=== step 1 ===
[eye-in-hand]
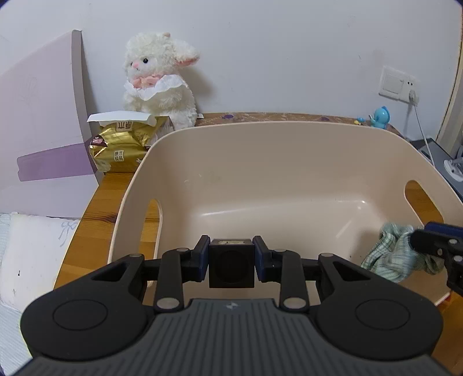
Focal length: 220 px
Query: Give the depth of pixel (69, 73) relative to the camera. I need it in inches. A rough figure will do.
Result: 14 in
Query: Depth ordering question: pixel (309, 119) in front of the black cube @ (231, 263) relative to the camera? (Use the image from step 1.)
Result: no
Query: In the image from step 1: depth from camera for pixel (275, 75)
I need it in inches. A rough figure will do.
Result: 18 in
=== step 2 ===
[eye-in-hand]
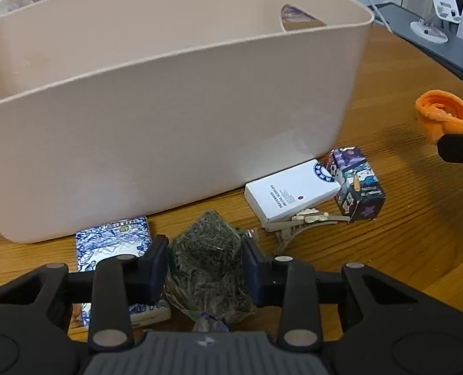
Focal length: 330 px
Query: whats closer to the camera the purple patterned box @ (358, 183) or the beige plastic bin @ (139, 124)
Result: the beige plastic bin
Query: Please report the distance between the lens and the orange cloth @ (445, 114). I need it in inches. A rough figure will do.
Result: 7 in
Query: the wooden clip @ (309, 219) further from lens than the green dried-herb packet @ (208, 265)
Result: yes
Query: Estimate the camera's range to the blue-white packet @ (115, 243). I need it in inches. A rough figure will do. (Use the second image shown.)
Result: 7 in
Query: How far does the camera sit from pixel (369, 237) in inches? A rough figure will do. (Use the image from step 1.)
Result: 9 in
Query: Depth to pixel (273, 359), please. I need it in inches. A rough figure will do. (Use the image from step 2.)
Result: 2 in
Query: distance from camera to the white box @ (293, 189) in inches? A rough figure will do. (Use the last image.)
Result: 9 in
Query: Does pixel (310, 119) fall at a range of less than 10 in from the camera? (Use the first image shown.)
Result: no
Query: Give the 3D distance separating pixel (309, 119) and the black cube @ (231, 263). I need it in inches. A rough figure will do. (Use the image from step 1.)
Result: 19 in
